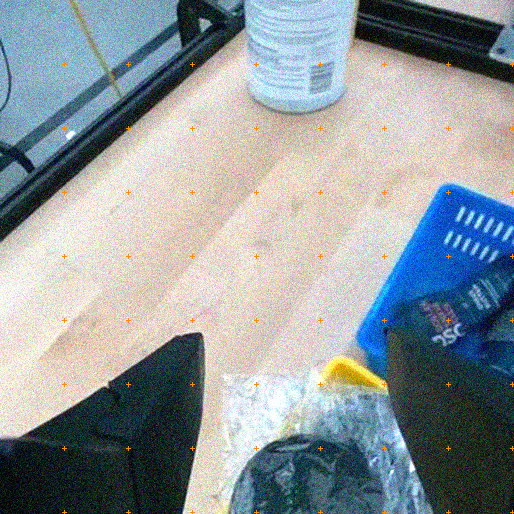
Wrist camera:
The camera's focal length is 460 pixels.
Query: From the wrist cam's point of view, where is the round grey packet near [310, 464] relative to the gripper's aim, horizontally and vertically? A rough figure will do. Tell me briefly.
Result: 2 centimeters to the right and 11 centimeters down, roughly.
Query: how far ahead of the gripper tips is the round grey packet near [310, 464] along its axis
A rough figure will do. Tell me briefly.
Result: The round grey packet near [310, 464]: 7 centimeters.
